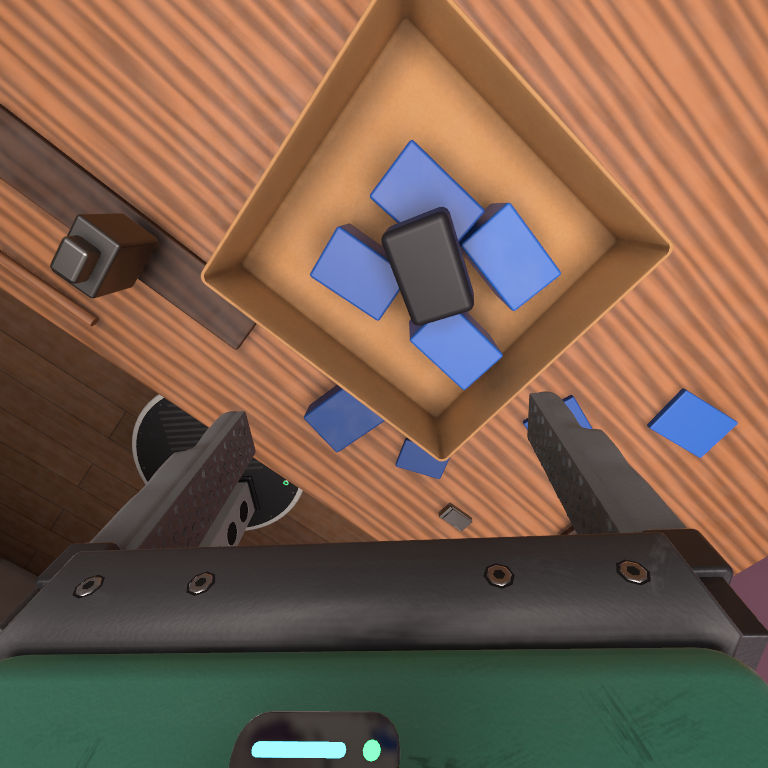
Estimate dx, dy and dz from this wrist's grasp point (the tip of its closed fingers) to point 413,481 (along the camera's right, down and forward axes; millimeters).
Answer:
(56, 172, 628)

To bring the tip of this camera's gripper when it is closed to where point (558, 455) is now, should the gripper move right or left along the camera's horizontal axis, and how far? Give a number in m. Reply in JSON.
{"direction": "right", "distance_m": 0.053}

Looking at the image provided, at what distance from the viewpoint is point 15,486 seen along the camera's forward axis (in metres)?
1.768

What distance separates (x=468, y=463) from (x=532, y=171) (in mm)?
490

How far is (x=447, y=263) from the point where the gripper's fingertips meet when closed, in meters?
0.341

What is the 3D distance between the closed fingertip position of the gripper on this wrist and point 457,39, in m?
0.494

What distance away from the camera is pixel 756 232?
1.944 ft

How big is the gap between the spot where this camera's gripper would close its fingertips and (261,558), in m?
0.094

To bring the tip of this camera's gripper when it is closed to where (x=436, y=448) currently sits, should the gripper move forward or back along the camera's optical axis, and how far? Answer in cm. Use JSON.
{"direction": "forward", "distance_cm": 46.2}

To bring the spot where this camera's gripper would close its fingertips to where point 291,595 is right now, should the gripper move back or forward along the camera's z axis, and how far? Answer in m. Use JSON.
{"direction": "back", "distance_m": 0.097}

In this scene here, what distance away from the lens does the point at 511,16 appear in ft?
1.671

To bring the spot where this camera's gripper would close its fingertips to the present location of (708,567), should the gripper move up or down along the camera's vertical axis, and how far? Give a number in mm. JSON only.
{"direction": "down", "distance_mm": 19}

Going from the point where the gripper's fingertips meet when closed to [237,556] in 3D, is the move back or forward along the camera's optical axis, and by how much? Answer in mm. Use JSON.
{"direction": "back", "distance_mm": 89}

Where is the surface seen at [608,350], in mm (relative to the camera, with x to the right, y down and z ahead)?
(368, -55, 672)

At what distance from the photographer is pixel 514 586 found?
0.064 metres

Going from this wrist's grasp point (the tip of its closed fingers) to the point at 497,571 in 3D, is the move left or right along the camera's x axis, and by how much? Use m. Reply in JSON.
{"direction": "right", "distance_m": 0.018}

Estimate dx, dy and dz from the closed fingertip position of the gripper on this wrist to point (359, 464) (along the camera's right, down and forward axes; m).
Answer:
(-0.047, 0.138, 0.618)

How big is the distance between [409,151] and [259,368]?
422mm

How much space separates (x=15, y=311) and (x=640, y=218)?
73.99 inches

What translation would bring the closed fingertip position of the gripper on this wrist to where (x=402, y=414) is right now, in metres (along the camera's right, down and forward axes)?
(0.028, 0.031, 0.470)
